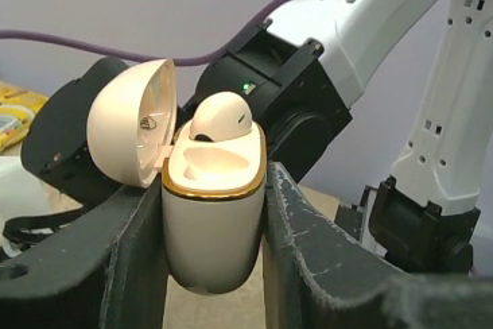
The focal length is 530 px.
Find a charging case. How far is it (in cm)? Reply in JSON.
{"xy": [208, 235], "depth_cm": 11.2}
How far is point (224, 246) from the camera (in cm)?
11.3
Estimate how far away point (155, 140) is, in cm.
13.0
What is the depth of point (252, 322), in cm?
48.1
